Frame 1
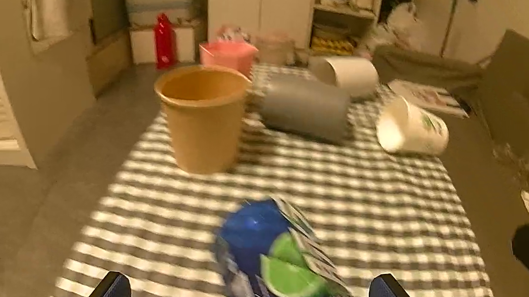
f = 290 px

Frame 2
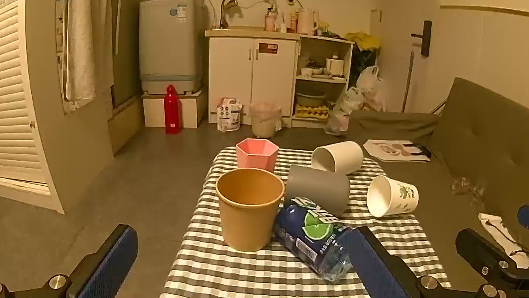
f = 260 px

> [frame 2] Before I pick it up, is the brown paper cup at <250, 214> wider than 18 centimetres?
nope
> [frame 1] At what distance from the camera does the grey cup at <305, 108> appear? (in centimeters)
32.1 centimetres
